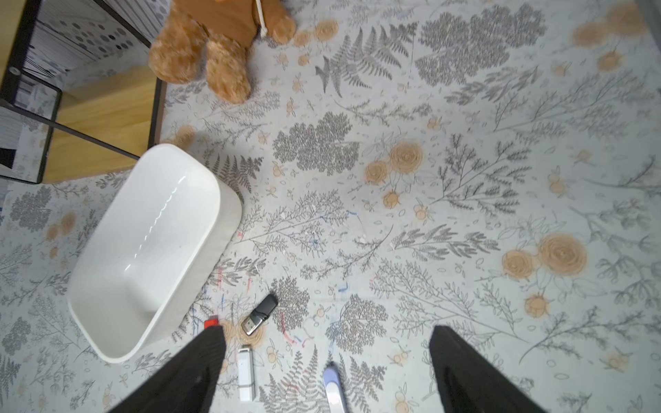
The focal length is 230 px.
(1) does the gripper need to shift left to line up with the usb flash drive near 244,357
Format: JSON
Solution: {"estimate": true}
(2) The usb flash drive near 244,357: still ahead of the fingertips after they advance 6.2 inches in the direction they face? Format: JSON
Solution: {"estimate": false}
